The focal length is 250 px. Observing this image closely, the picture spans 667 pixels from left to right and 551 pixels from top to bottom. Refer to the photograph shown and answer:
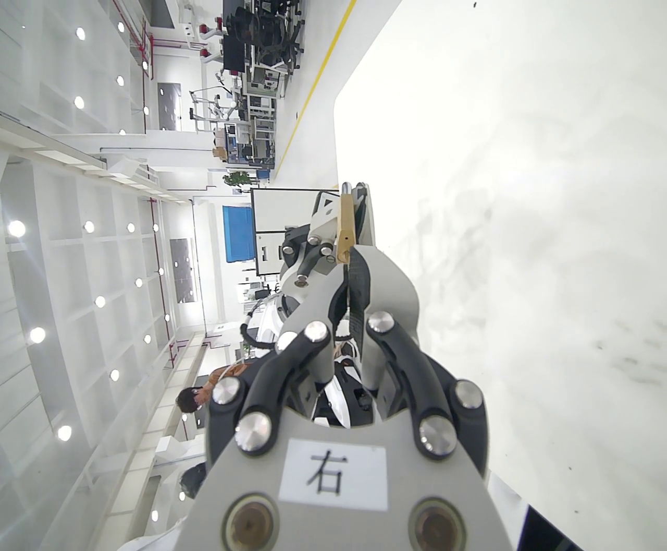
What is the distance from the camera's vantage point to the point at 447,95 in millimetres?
272

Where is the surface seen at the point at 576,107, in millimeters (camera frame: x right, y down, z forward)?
(163, -108, 166)

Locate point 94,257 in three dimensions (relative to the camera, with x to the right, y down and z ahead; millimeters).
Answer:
(-3893, -66, 3600)

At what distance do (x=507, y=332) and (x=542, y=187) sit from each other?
0.134 metres

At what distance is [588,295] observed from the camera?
0.570 feet

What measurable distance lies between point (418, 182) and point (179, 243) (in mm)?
6526

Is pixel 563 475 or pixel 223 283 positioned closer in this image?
pixel 563 475

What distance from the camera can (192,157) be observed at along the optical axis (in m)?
4.510

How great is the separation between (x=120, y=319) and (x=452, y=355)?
558.4 centimetres

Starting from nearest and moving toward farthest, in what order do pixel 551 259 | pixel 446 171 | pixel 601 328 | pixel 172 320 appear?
pixel 601 328 < pixel 551 259 < pixel 446 171 < pixel 172 320

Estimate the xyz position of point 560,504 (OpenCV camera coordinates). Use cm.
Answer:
(19.5, 21.9, 20.1)

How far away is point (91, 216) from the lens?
3640 mm

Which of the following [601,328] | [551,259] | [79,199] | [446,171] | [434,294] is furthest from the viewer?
[79,199]

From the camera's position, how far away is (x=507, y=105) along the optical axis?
0.697 feet

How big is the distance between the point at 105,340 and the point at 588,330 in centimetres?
540.9

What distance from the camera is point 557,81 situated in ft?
0.572

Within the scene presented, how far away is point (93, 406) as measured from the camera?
3.203 meters

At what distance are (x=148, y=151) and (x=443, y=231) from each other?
18.472 feet

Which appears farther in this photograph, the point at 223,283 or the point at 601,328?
the point at 223,283

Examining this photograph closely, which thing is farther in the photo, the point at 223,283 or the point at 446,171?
the point at 223,283

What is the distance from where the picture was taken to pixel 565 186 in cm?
18.0

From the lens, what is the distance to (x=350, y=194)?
0.532 feet

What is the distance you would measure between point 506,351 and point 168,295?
6.708 m
